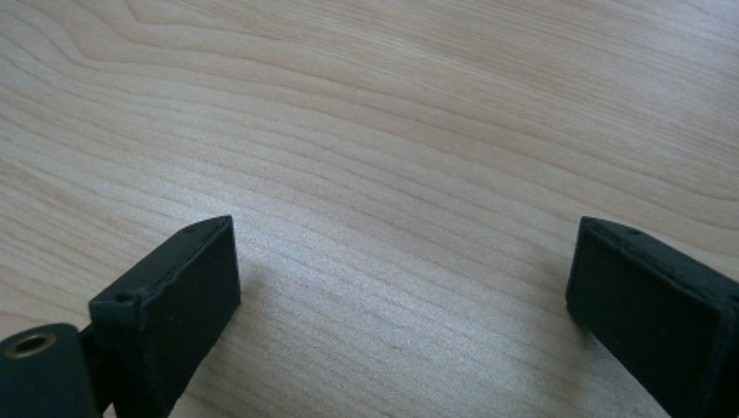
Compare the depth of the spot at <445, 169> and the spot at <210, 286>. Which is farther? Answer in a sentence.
The spot at <445, 169> is further.

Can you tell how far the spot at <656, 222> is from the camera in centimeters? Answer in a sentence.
It's roughly 11.1 centimetres from the lens.

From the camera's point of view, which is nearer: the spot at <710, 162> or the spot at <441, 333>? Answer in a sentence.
It's the spot at <441, 333>.

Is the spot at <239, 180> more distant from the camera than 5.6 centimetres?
Yes.

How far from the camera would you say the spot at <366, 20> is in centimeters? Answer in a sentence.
That's 15.1 centimetres.

